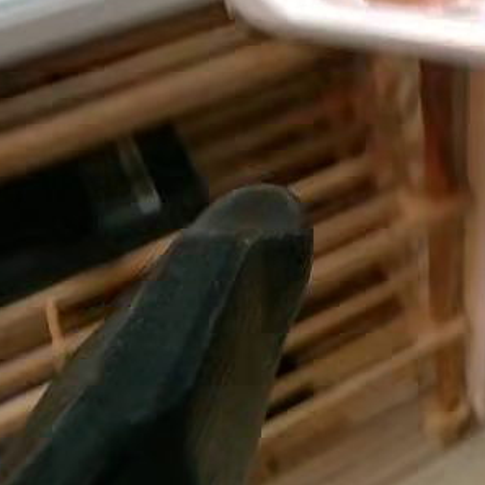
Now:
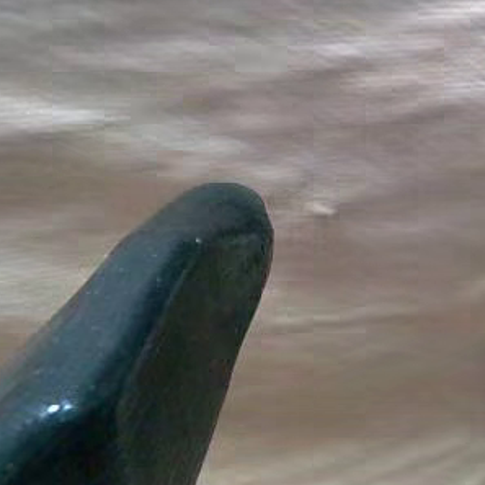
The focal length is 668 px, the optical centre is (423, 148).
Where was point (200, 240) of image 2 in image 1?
on the gripper
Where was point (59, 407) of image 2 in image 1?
on the gripper
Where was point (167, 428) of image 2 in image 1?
on the gripper
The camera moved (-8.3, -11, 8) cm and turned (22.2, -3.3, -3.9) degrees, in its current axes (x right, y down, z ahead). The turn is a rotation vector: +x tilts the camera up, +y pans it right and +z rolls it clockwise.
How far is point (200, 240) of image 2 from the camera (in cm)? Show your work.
Match in image 1: it moves with the camera, so can't triangulate
Depth by eye ≈ 7.5 cm
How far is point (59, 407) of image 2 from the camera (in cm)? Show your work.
Match in image 1: it moves with the camera, so can't triangulate
Depth by eye ≈ 5.5 cm
